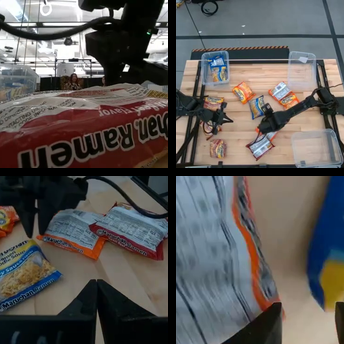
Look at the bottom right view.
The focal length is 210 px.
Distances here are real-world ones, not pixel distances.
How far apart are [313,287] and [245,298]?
45 millimetres

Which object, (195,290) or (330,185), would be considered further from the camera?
(330,185)

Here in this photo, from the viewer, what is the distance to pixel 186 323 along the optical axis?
82 millimetres

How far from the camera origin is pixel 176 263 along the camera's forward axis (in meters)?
0.072

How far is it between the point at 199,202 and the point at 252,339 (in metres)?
0.047

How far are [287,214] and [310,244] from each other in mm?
23

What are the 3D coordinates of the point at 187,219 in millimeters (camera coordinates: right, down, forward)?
(-22, -13, 72)

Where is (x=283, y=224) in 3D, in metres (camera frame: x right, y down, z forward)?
(0.014, -0.020, 0.122)

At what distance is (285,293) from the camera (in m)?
0.140

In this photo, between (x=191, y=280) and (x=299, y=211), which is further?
(x=299, y=211)

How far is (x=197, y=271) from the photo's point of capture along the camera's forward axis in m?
0.077

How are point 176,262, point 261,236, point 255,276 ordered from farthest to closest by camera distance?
point 261,236, point 255,276, point 176,262

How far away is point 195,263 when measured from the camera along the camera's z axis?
0.249 ft

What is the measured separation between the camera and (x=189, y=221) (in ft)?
0.236

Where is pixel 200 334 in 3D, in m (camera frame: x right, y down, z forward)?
(-0.024, 0.030, 0.088)

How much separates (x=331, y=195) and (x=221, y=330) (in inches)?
3.48

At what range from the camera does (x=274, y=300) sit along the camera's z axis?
0.373ft

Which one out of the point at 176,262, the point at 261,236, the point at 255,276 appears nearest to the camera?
the point at 176,262

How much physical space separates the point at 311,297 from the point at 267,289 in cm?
5.7

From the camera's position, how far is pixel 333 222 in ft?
0.348

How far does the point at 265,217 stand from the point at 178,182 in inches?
2.13

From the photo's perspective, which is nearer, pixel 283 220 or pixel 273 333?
pixel 273 333

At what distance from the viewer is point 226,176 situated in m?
0.076
